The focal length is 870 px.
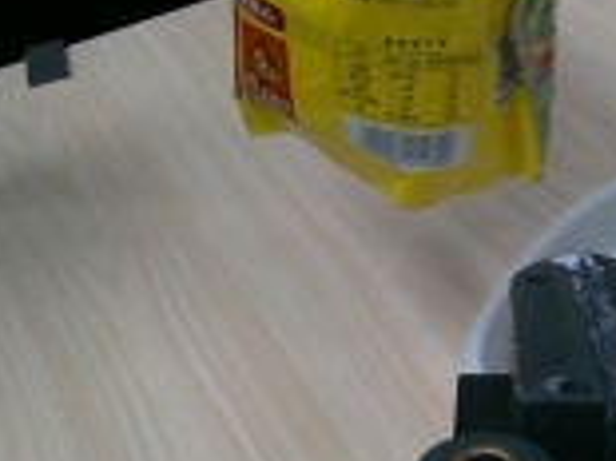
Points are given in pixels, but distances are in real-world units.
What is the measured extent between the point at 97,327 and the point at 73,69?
212 mm

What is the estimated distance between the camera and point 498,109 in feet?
0.792

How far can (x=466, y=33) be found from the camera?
0.222 m

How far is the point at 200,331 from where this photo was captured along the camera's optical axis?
0.312m

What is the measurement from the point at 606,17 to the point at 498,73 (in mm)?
225

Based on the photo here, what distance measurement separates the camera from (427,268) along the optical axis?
1.017ft

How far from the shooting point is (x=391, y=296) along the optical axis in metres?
0.303

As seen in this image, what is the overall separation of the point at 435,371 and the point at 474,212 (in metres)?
0.080

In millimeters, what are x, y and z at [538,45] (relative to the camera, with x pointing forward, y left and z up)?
(238, -65, 53)

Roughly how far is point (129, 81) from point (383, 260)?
8.26 inches

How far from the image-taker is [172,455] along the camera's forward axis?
0.272 metres

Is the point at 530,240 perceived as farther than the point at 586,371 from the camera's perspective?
Yes

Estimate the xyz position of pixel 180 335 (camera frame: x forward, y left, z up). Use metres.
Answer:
(0.313, 0.042, -0.037)

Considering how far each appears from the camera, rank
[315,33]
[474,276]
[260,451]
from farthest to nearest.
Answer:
[474,276] → [260,451] → [315,33]

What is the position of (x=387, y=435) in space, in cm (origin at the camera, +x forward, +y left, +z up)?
(25.7, -2.4, -6.1)

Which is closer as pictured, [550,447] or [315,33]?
[550,447]

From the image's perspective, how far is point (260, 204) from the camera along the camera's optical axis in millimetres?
363

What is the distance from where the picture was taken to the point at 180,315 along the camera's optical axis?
0.320m

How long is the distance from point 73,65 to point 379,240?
24.2 cm

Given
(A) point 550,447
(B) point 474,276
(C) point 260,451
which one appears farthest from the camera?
(B) point 474,276

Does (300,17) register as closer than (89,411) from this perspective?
Yes

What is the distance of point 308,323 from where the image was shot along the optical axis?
303 mm

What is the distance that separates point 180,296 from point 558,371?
259 millimetres
